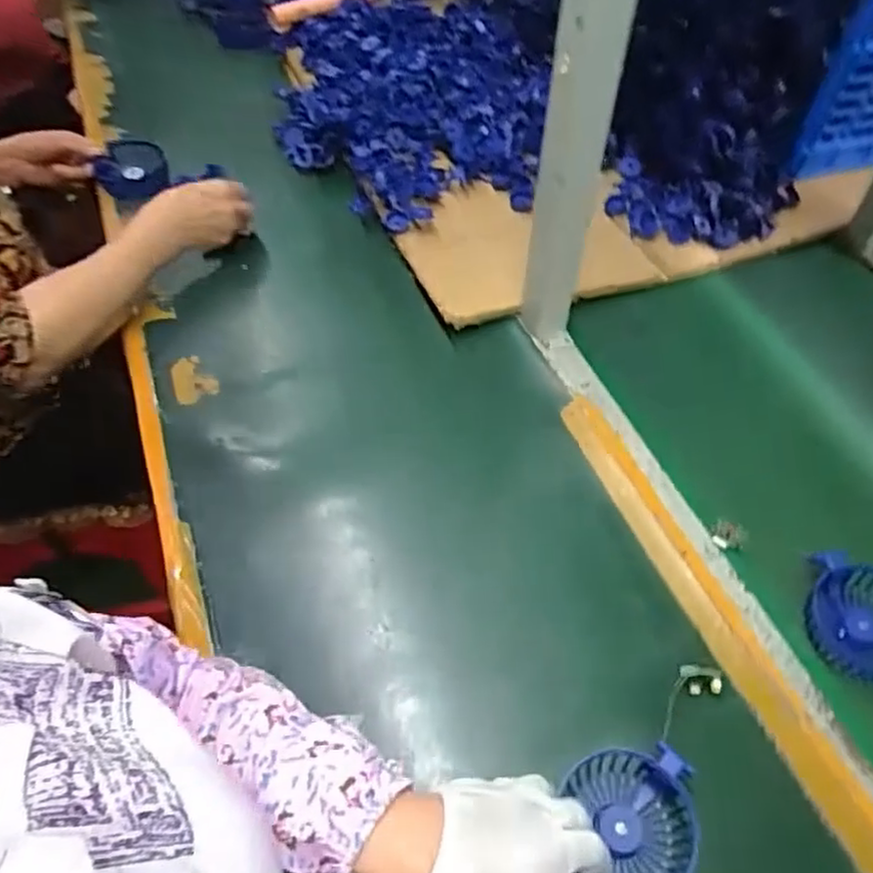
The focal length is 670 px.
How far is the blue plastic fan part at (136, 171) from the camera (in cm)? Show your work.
Opposite edges: (93, 173), (169, 173)
Actual size ≈ 9.4 cm
Size in pixels = 169 - 93 = 76 px
Distance = focal length × actual size / size in pixels = 670 × 9.4 / 76 = 82.9 cm
